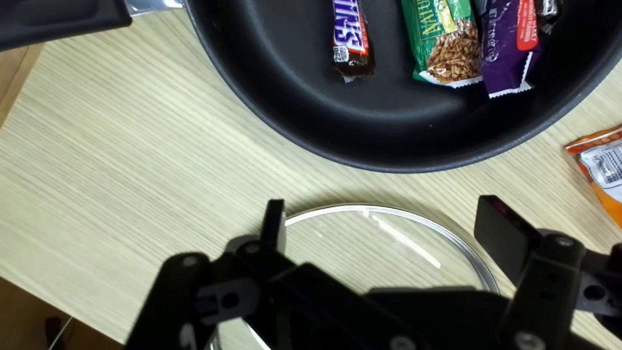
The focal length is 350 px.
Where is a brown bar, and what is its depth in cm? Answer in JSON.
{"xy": [351, 39], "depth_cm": 23.3}
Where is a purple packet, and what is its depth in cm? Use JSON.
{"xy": [508, 46], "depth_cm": 23.2}
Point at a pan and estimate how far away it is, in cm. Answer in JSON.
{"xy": [378, 140], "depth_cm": 26.8}
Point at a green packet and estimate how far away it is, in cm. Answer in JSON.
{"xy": [439, 43], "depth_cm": 24.0}
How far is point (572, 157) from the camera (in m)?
0.290
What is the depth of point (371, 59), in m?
0.242
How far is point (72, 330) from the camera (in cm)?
122.1
